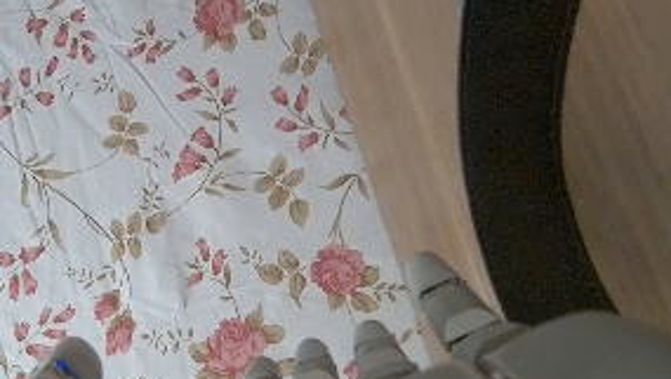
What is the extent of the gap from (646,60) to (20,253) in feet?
1.69

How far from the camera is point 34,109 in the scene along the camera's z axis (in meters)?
0.54

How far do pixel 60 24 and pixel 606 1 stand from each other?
55.5 centimetres

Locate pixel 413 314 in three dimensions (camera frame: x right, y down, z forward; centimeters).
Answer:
(6.6, 10.5, 49.9)

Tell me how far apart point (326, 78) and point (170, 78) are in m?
0.16

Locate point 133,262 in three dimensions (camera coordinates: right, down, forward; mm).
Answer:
(-202, 65, 492)

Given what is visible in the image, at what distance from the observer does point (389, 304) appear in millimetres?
500

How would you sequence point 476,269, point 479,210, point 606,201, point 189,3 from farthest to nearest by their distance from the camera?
1. point 189,3
2. point 476,269
3. point 479,210
4. point 606,201

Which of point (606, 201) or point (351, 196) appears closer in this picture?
point (606, 201)

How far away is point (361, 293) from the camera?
50.1 centimetres

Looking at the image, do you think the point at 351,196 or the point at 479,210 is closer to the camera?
the point at 479,210

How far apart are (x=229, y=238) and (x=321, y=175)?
106 millimetres

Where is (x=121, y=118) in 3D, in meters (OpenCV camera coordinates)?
(-0.229, -0.073, 0.538)

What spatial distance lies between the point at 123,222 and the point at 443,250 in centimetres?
30.7

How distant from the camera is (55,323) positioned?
46.5 cm

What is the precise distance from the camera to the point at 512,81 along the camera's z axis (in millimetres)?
219

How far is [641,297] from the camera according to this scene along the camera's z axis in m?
0.21

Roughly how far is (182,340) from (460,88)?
353 mm

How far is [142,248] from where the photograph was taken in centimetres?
49.7

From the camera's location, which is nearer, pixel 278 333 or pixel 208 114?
pixel 278 333

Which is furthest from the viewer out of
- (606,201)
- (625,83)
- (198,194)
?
(198,194)

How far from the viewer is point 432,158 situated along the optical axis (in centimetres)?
36.6

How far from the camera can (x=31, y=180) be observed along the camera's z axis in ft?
1.67
